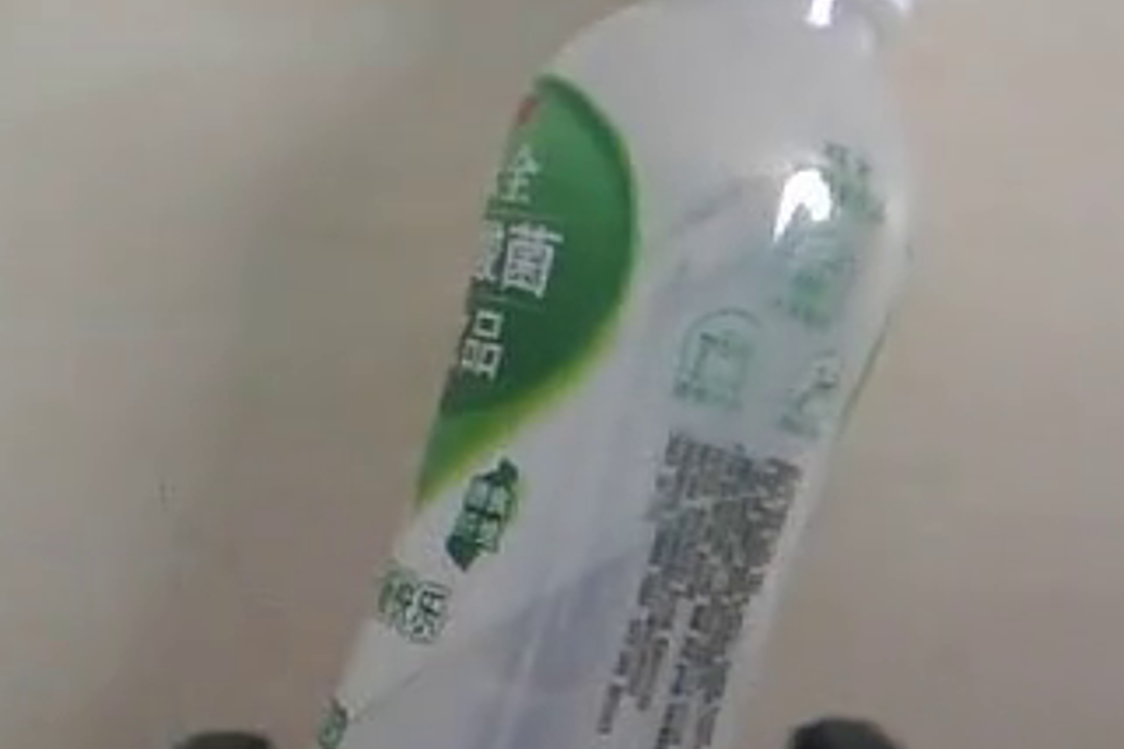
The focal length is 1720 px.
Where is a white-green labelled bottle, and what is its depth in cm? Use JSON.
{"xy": [625, 477], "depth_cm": 23.9}
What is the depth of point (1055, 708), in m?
0.296
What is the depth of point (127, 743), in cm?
31.5
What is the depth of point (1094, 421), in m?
0.300
